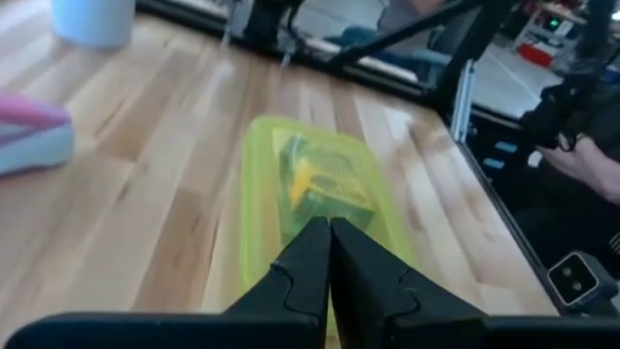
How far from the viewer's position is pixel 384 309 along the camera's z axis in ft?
0.203

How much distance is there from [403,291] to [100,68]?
523 millimetres

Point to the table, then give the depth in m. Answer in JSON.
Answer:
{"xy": [443, 190], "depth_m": 0.549}

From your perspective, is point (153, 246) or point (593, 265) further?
point (593, 265)

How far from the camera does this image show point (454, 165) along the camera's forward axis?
2.062 feet

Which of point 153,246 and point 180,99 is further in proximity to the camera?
point 180,99

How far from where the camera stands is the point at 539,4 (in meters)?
4.108

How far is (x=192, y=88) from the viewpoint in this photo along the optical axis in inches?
20.75

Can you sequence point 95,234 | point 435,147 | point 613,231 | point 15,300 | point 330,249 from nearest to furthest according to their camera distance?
point 330,249, point 15,300, point 95,234, point 435,147, point 613,231

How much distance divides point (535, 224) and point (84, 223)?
156.8 centimetres

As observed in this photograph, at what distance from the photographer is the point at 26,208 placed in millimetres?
292

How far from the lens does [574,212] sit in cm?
143.0

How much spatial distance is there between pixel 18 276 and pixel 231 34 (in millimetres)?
536

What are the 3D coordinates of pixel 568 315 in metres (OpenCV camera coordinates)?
(0.275, 0.150, 0.426)

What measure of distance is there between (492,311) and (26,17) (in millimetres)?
675

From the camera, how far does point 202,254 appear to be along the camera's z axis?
320 millimetres

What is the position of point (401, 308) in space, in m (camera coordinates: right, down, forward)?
(0.014, 0.021, 0.061)

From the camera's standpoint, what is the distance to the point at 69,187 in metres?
0.322
